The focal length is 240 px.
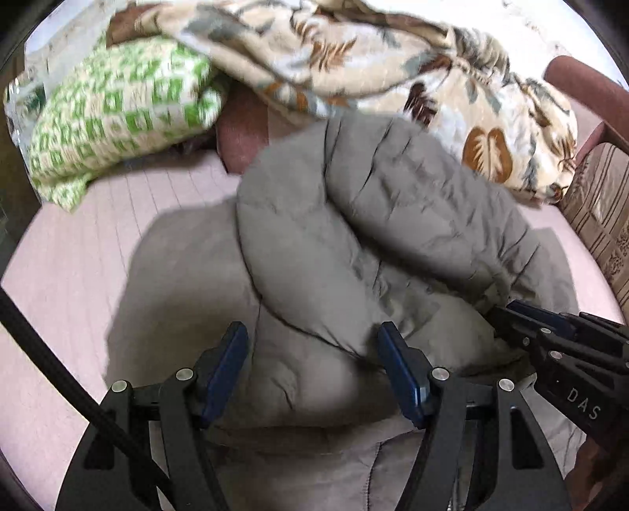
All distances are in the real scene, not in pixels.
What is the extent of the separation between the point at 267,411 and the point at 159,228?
0.173 m

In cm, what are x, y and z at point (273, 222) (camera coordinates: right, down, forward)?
(-2.4, -2.4, 14.4)

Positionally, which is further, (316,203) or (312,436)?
(316,203)

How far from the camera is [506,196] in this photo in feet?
0.568

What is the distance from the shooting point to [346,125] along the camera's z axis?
0.178 m

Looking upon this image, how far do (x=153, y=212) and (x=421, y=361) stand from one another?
34.4 centimetres

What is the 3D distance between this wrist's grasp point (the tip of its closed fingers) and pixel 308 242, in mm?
46

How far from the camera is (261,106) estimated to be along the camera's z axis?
30.0 centimetres

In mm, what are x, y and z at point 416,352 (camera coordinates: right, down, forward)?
(41, 35, 85)

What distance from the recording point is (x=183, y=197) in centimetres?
30.6

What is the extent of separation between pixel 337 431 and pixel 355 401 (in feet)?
0.079

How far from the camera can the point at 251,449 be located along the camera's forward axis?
0.324ft

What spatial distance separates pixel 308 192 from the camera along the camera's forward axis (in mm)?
156

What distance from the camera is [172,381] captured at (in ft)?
0.215

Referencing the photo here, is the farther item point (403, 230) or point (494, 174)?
point (494, 174)

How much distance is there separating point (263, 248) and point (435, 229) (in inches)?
4.08

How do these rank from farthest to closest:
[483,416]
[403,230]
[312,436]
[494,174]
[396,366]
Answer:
[494,174] → [403,230] → [312,436] → [396,366] → [483,416]

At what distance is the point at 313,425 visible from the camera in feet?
0.331

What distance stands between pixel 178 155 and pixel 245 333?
401 mm

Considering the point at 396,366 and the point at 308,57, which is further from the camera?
the point at 308,57

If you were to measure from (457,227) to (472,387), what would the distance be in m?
0.110

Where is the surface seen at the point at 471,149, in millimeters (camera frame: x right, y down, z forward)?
(268, -192, 313)

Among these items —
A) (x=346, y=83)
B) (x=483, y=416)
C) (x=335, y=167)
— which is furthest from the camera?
(x=346, y=83)

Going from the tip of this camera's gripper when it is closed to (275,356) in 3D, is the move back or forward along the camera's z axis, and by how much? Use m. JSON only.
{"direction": "back", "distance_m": 0.019}

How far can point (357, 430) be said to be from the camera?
0.108 metres

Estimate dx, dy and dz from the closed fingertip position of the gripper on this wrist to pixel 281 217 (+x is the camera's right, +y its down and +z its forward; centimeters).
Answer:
(-1.9, -6.2, 1.5)

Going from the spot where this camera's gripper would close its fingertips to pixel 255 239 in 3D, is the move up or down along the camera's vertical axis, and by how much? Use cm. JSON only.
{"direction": "up", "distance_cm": 4.8}
